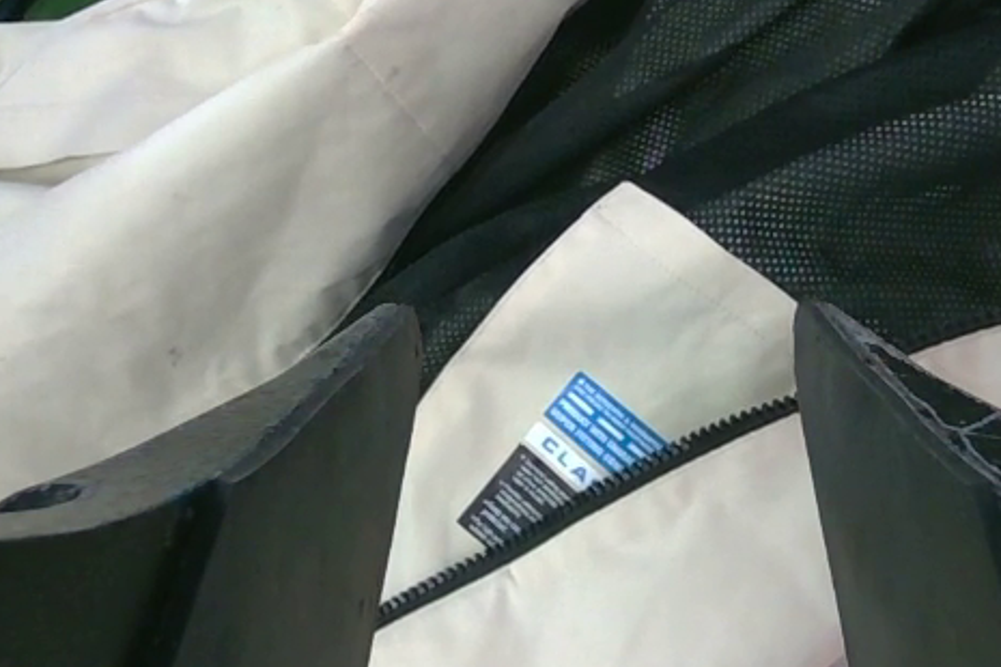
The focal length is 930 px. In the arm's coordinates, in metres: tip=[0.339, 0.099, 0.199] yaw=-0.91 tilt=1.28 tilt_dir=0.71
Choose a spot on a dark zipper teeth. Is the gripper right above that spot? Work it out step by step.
Dark zipper teeth: at (728, 429)
Spot straight below the gripper: (683, 441)
Error right in the image: about 0.013 m
Error up in the image: about 0.002 m
Image right, in the arm's axes = (cos(yaw), sin(yaw)) = (cos(-0.91), sin(-0.91)) = (0.614, -0.790)
Image up, in the arm's axes = (-sin(yaw), cos(yaw)) = (0.790, 0.614)
Move = error right * image right + error up * image up = 0.013 * (0.614, -0.790) + 0.002 * (0.790, 0.614) = (0.010, -0.009) m
Target = tip + move = (0.339, 0.099) + (0.010, -0.009) = (0.349, 0.090) m
Distance to move = sqrt(0.010^2 + (-0.009)^2) = 0.013 m
Lined up (within 0.02 m)? 0.013 < 0.02, so yes
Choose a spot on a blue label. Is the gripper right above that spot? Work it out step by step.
Blue label: at (588, 416)
Spot straight below the gripper: (683, 441)
Error right in the image: about -0.032 m
Error up in the image: about 0.012 m
Image right, in the arm's axes = (cos(yaw), sin(yaw)) = (cos(-0.91), sin(-0.91)) = (0.614, -0.790)
Image up, in the arm's axes = (-sin(yaw), cos(yaw)) = (0.790, 0.614)
Move = error right * image right + error up * image up = -0.032 * (0.614, -0.790) + 0.012 * (0.790, 0.614) = (-0.010, 0.033) m
Target = tip + move = (0.339, 0.099) + (-0.010, 0.033) = (0.329, 0.132) m
Distance to move = sqrt((-0.010)^2 + 0.033^2) = 0.034 m
Lined up (within 0.02 m)? 0.034 >= 0.02, so no
